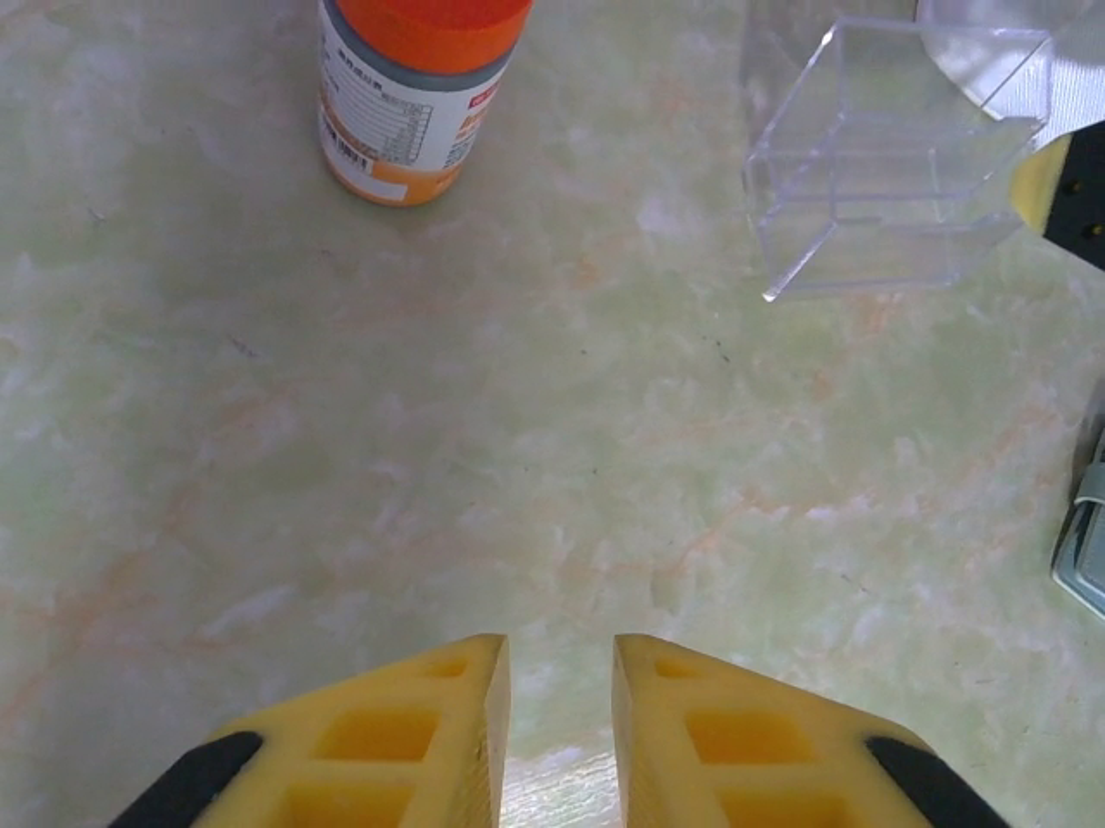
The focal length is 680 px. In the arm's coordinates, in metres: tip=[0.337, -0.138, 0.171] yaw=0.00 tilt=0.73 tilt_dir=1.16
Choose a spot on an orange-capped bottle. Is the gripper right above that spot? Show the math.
Orange-capped bottle: pixel (415, 87)
Going straight down, the gripper lands at: (415, 557)
Error right in the picture ≈ -0.016 m
Error up in the picture ≈ 0.124 m
Picture right, in the arm's axes = (cos(yaw), sin(yaw)) = (cos(0.00), sin(0.00)) = (1.000, 0.000)
Picture up, in the arm's axes = (-sin(yaw), cos(yaw)) = (0.000, 1.000)
Move = error right · picture right + error up · picture up = -0.016 · (1.000, 0.000) + 0.124 · (0.000, 1.000) = (-0.016, 0.124) m
Target = tip + move = (0.337, -0.138) + (-0.016, 0.124) = (0.321, -0.014) m
Distance to move = √((-0.016)² + 0.124²) = 0.125 m
Lined up (within 0.02 m)? 0.125 ≥ 0.02, so no
